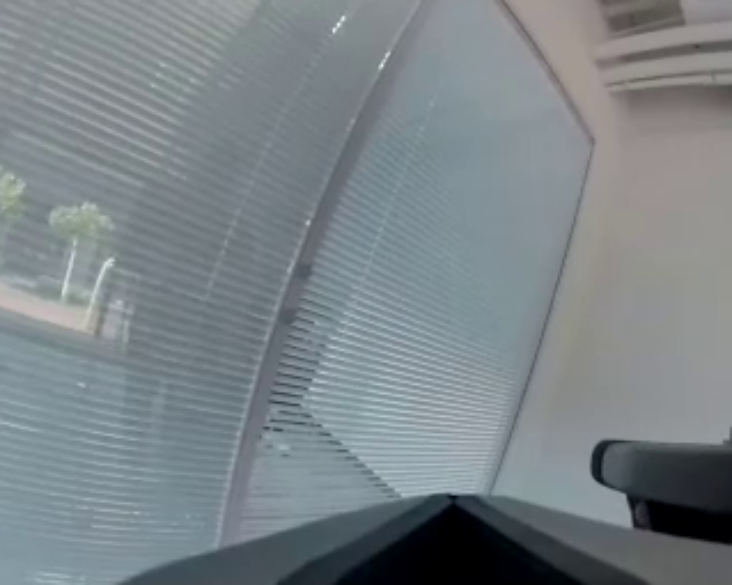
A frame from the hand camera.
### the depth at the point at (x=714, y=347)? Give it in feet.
It's roughly 3.1 feet from the lens.

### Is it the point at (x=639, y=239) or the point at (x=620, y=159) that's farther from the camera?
I think the point at (x=620, y=159).

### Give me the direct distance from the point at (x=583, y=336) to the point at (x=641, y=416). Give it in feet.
About 1.5 feet.

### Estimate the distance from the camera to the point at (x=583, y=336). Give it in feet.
Roughly 4.6 feet.

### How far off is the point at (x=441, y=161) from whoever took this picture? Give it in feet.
3.2 feet, roughly.

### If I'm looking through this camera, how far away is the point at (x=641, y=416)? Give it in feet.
Approximately 3.6 feet.

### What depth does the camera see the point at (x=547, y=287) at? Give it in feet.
Approximately 4.4 feet.

